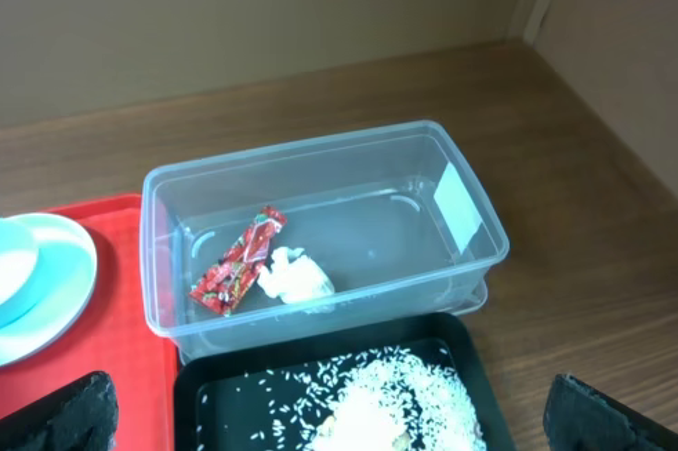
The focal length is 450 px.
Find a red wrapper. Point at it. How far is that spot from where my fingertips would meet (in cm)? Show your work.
Where the fingertips would meet: at (329, 394), depth ~ 9.5 cm
Red wrapper: at (225, 284), depth ~ 46.0 cm
Forward = object depth - fingertip depth = 46.0 - 9.5 = 36.5 cm
Right of the fingertips ~ -10.7 cm
Down from the fingertips ~ 2.1 cm
Total distance = sqrt(forward**2 + right**2 + down**2) = sqrt(36.5**2 + (-10.7)**2 + 2.1**2) = 38.1 cm
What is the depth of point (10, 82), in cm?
58.3
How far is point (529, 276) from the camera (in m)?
0.490
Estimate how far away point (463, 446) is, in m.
0.388
